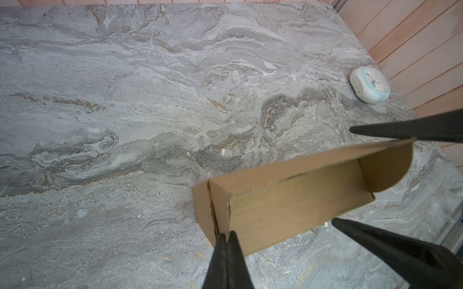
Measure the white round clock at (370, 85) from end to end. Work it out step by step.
True size ~ 10.1 cm
Edge pixels: (361, 67), (379, 102)
Apparent size = sqrt((379 - 361)**2 + (102 - 67)**2) = 39 px
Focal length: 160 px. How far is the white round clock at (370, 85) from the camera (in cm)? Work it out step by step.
Distance = focal length * true size / apparent size = 160 * 10.1 / 39 = 41.4 cm
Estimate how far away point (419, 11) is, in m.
0.477
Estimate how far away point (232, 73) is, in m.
0.365
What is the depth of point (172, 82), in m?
0.319
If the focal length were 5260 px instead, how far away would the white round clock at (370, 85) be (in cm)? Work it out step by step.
Distance = focal length * true size / apparent size = 5260 * 10.1 / 39 = 1362.2 cm
